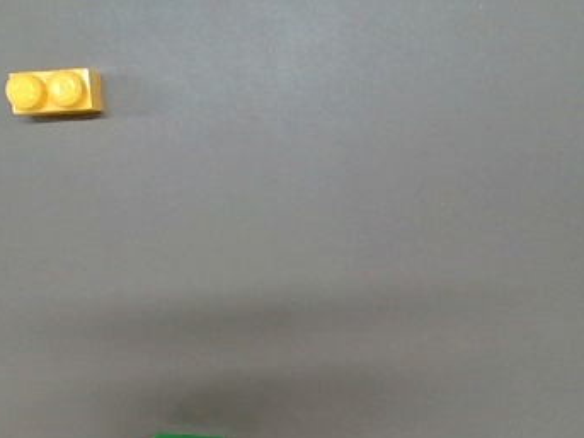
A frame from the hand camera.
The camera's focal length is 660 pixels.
If the yellow block near (41, 91) were dragged vertically to the bottom of the photo, would the bottom-right quarter contain it?
Answer: No.
Where would you grab the yellow block near (41, 91), its right or left side, to pull it out toward the nearest side edge of the image?
Answer: Left.
